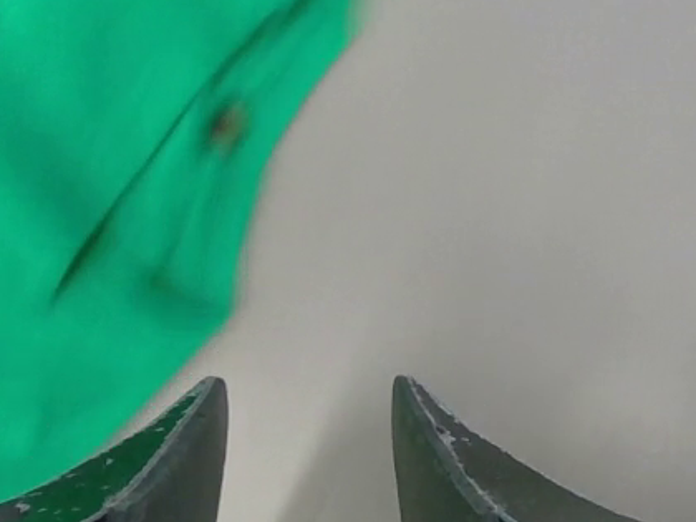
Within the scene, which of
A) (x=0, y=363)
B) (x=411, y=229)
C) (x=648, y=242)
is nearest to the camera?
(x=0, y=363)

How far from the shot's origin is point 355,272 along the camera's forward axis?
28.7cm

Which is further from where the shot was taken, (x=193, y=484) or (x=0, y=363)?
(x=0, y=363)

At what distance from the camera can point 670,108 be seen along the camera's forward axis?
323 millimetres

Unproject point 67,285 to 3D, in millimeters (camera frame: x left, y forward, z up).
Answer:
(112, 254, -10)

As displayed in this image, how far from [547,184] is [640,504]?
17.1cm

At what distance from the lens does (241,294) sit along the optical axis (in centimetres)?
27.5

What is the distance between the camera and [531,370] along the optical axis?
1.015 feet

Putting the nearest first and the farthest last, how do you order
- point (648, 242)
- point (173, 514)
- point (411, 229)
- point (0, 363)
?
point (173, 514) < point (0, 363) < point (411, 229) < point (648, 242)

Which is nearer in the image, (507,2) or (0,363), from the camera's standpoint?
(0,363)

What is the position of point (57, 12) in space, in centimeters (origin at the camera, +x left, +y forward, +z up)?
(11.2, 25.1, 9.5)

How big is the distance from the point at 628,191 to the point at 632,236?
0.071ft

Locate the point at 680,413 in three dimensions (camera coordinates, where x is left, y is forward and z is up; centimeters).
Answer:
(-17.0, 33.2, -7.8)

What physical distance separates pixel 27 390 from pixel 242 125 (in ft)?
0.454

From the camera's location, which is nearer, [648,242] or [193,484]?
[193,484]

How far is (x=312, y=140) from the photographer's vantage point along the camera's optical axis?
281 millimetres

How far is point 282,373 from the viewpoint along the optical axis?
281 millimetres

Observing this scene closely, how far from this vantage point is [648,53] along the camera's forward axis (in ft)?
1.045

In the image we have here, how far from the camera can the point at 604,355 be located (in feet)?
1.047

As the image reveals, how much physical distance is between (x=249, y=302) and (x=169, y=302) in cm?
3.3

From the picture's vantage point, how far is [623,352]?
1.056ft

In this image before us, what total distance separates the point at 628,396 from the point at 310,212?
0.184 meters

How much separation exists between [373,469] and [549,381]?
0.095 metres
